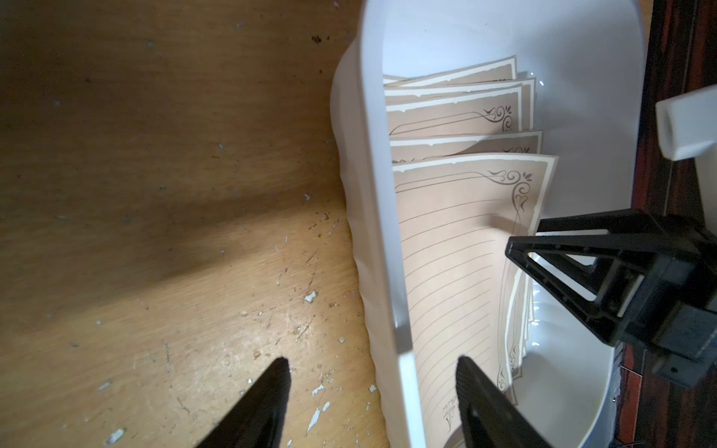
[request] How much should the claw move across and up or down to aim at the paper at (484, 112)? Roughly is fine.
[reply] 9 cm right; 7 cm up
[request] How much higher or lower than the tool line is the white storage box at (576, 44), as seen by the wrist camera? Roughly is fine.
[reply] 12 cm up
[request] Which way should the end effector shift to line up with the white storage box at (576, 44), left or right?
[reply] right
[request] Robot self-check: advance 26 cm in gripper direction; still short of the paper at (484, 112)?
[reply] no
